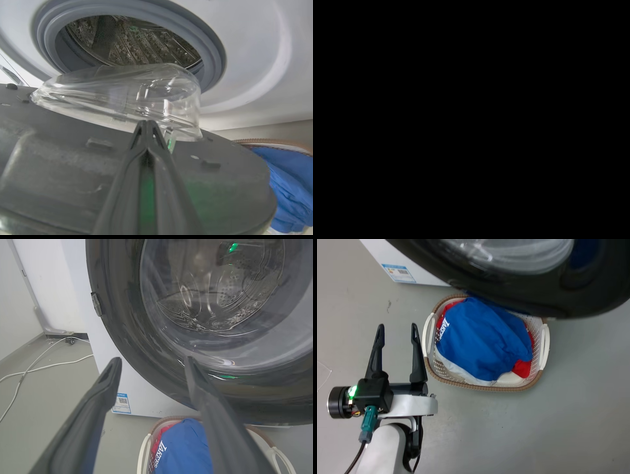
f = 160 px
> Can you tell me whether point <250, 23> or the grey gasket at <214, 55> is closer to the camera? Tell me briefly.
Depth-wise, of point <250, 23> and the grey gasket at <214, 55>, the nearer is point <250, 23>.
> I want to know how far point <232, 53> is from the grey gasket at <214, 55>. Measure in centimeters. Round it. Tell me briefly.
Measured point to point, point <232, 53> and the grey gasket at <214, 55> are 2 centimetres apart.
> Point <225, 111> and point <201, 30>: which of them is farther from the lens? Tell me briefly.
Of point <225, 111> and point <201, 30>, the one sitting further away is point <225, 111>.
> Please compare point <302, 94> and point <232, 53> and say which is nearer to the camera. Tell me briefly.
Measured from the camera, the closer of point <302, 94> and point <232, 53> is point <232, 53>.
